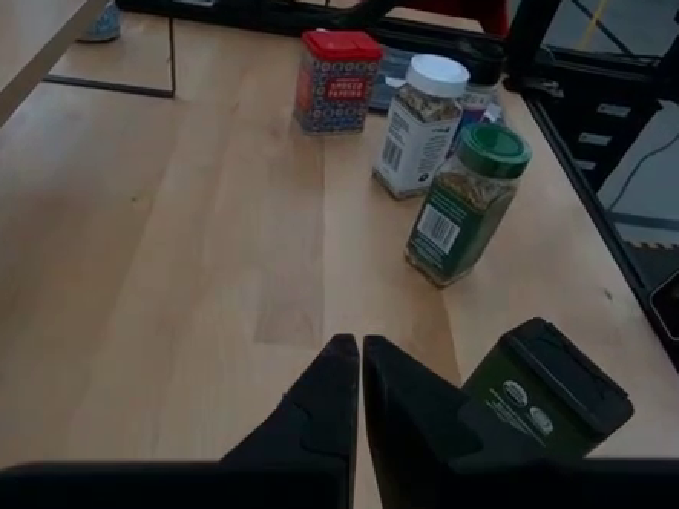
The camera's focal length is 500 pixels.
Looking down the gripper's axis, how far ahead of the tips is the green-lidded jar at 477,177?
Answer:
20.3 cm.
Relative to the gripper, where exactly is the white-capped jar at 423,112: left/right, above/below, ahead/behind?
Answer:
6.9 cm right / 4.1 cm up / 29.1 cm forward.
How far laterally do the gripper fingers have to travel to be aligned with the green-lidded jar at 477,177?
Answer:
8.6 cm right.
